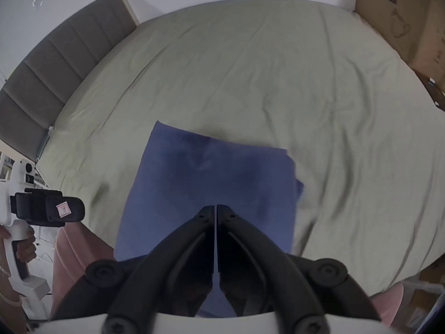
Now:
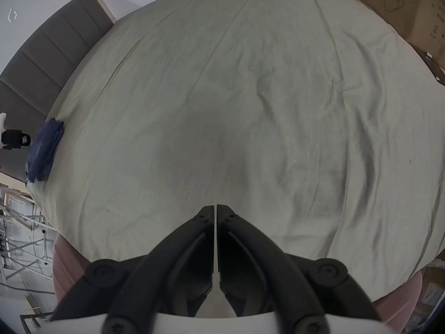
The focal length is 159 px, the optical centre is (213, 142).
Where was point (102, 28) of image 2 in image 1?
[126, 29]
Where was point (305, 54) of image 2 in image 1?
[307, 77]
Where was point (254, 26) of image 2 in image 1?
[266, 48]
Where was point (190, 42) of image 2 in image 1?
[210, 57]
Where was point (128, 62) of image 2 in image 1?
[153, 67]
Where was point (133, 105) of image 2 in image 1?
[157, 106]
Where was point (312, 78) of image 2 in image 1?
[309, 98]
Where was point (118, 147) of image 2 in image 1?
[142, 140]
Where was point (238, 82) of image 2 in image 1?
[248, 97]
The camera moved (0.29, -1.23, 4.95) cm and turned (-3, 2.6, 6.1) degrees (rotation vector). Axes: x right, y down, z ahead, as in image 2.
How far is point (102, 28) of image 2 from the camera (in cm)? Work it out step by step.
In image 1: (126, 29)
Lens distortion: too large to triangulate
Depth by eye ≈ 68.2 cm
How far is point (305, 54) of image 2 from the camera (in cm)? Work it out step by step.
In image 1: (307, 77)
Lens distortion: too large to triangulate
Depth by eye ≈ 21.2 cm
